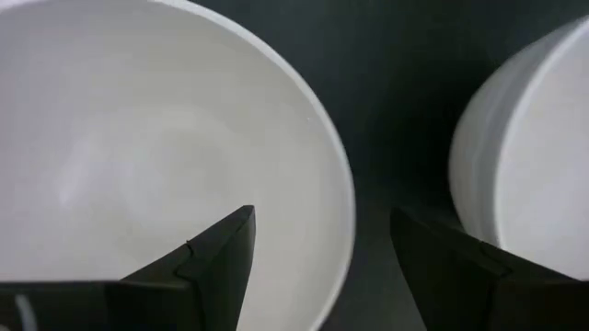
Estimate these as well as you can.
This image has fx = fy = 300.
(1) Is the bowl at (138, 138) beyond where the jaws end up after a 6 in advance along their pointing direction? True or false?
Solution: false
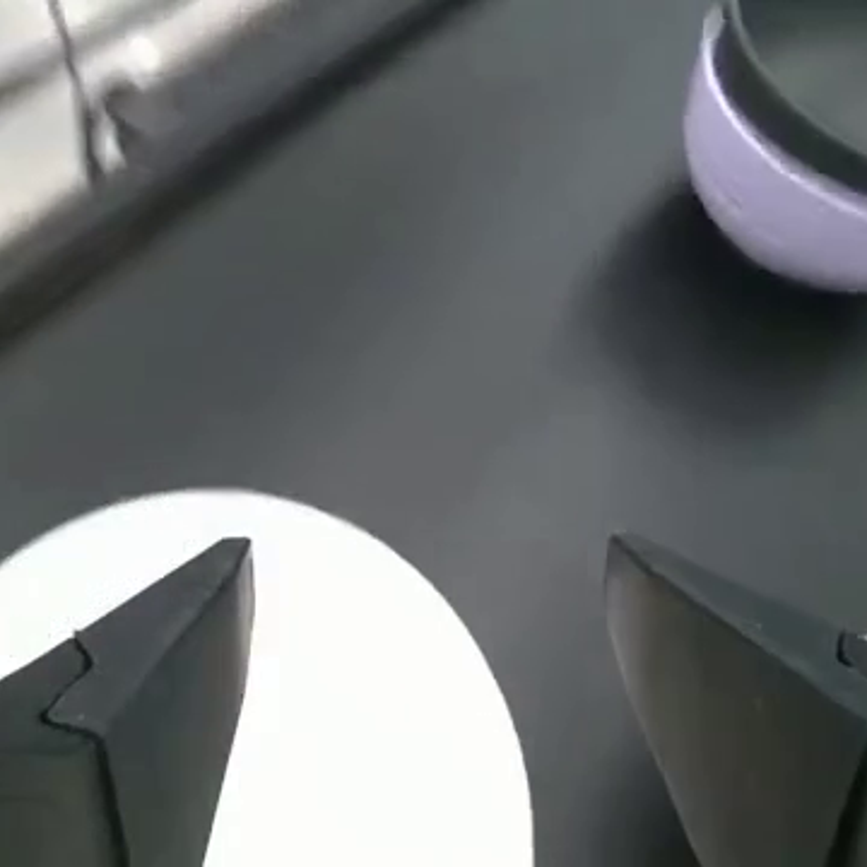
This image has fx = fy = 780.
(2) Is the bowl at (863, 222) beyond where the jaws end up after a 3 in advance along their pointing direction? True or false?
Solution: true
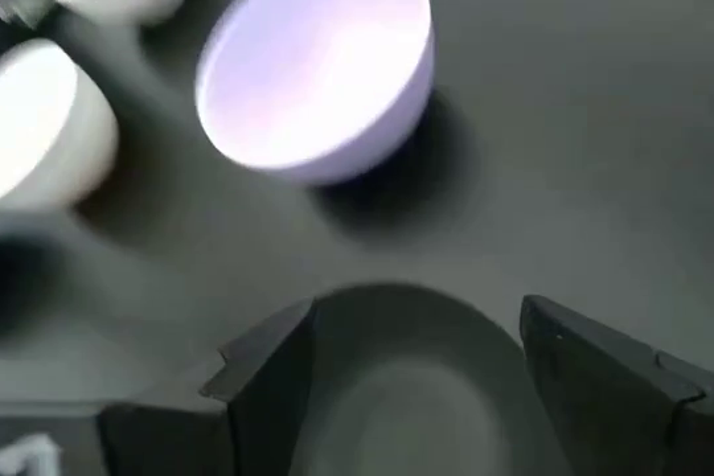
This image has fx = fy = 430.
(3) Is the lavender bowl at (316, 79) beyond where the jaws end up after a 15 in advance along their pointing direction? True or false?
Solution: false
